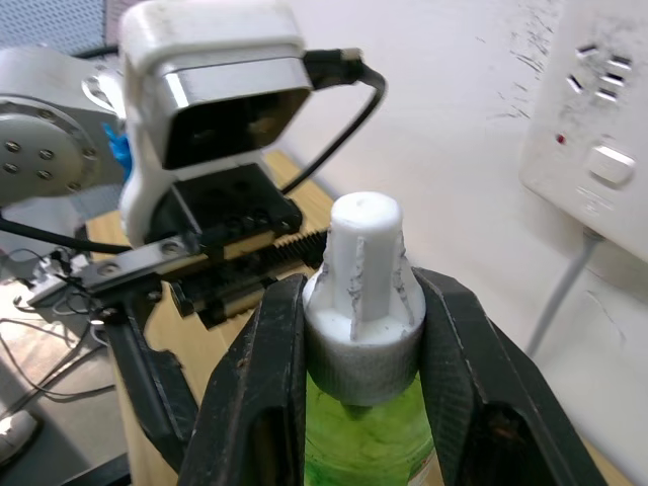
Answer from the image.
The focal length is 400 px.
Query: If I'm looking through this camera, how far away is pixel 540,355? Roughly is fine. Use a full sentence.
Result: Pixel 540,355 has a depth from the camera of 31 cm.
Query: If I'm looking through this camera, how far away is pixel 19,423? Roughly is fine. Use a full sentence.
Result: Pixel 19,423 has a depth from the camera of 101 cm.
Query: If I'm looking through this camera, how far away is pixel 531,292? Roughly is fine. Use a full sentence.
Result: Pixel 531,292 has a depth from the camera of 29 cm.
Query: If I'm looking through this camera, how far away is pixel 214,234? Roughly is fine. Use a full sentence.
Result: Pixel 214,234 has a depth from the camera of 13 cm.
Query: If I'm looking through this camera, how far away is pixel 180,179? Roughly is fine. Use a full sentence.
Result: Pixel 180,179 has a depth from the camera of 14 cm.
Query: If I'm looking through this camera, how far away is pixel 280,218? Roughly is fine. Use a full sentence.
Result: Pixel 280,218 has a depth from the camera of 14 cm.
